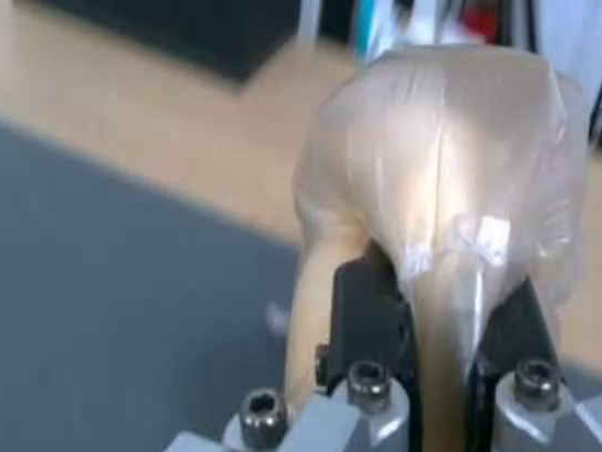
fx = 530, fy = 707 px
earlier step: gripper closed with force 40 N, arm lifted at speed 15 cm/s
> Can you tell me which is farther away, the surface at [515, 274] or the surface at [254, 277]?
surface at [254, 277]
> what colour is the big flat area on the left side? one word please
grey
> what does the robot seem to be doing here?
gripping a shiny plastic-looking bag
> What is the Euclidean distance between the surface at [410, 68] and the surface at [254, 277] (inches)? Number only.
5.8
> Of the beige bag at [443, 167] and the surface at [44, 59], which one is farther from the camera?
surface at [44, 59]
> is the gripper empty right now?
no, it's holding something
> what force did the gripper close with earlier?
40 N
